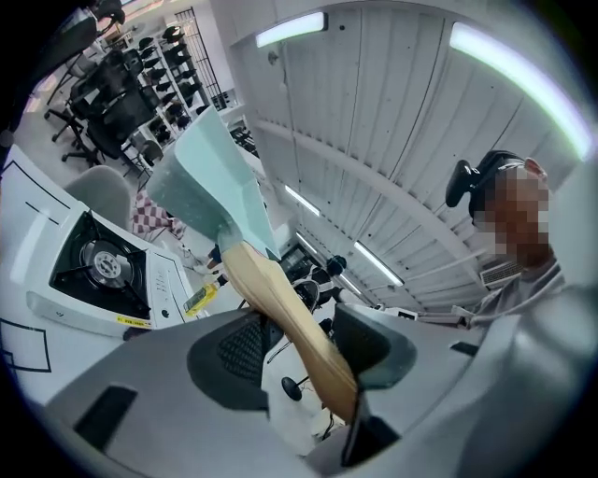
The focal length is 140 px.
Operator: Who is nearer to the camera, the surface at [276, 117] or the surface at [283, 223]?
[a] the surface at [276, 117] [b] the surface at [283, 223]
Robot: a
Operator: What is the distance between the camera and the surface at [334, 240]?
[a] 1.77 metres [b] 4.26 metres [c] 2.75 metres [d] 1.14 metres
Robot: b
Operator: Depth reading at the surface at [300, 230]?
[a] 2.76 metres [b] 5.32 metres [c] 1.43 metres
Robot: b
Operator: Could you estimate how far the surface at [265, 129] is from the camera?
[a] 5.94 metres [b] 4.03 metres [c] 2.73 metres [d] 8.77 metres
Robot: c
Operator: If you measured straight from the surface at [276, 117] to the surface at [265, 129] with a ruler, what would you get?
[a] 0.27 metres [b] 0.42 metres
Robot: b
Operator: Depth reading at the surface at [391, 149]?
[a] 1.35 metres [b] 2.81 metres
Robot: a
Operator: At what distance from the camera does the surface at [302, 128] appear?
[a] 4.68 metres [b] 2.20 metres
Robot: b
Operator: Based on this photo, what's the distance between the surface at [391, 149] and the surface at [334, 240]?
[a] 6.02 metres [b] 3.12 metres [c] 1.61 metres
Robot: b
